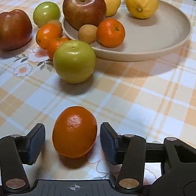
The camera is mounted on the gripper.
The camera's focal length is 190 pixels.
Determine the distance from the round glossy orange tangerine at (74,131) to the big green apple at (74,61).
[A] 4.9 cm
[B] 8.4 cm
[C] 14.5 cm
B

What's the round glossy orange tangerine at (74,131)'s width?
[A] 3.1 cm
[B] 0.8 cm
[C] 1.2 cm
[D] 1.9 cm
A

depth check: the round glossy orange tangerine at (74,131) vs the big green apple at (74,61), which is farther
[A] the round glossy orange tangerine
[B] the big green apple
B

